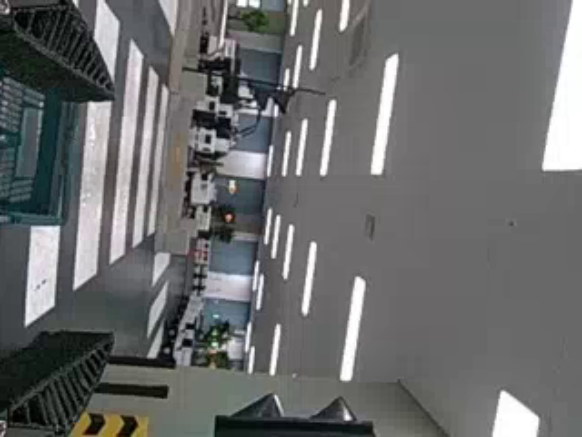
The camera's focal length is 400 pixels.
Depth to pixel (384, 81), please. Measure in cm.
It's roughly 446.0 cm from the lens.

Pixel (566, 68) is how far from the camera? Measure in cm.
Looks like 203.7 cm.

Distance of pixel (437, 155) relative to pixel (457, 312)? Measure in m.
Straight line: 1.230 m.

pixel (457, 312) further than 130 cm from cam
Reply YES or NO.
YES.

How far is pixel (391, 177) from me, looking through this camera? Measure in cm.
About 401.1 cm from the camera.

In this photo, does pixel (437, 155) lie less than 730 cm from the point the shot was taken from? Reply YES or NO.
YES.

